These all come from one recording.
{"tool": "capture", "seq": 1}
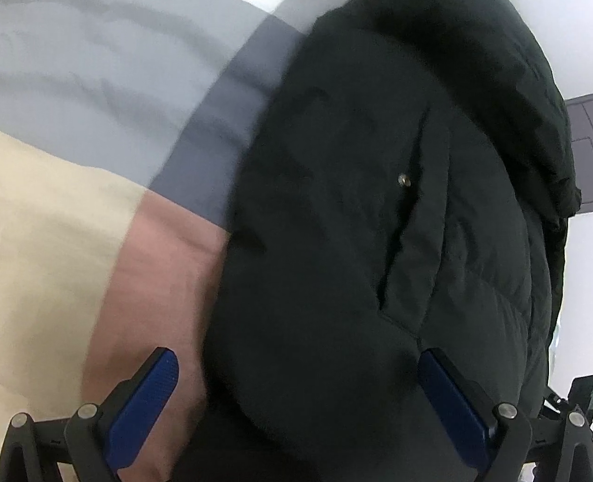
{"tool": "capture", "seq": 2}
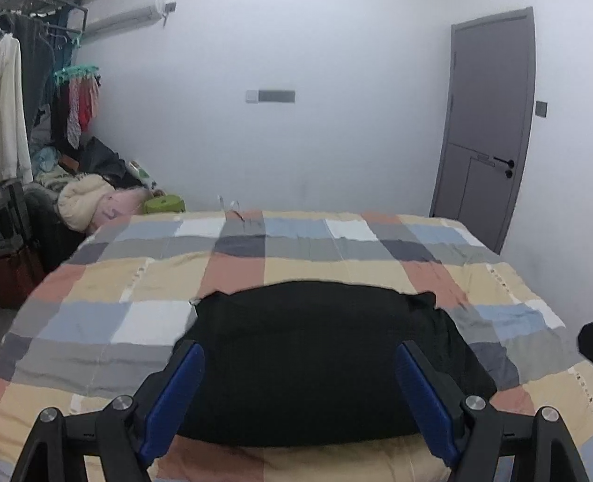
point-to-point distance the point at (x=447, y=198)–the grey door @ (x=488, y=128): 0.711 metres.
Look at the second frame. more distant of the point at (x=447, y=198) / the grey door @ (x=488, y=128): The point at (x=447, y=198).
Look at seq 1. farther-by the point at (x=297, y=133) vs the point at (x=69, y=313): 0.045 metres.
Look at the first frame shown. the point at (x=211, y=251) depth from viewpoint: 0.118 metres.
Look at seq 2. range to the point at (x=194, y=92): 1.804 metres.
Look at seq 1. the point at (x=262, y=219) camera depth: 0.119 metres.
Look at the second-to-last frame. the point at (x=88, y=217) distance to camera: 0.098 metres.
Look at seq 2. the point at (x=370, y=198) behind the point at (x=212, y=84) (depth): 0.463 metres.
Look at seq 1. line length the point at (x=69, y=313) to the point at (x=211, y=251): 0.069 metres.
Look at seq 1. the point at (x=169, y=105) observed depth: 0.121 metres.
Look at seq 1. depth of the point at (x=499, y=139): 0.213 metres.
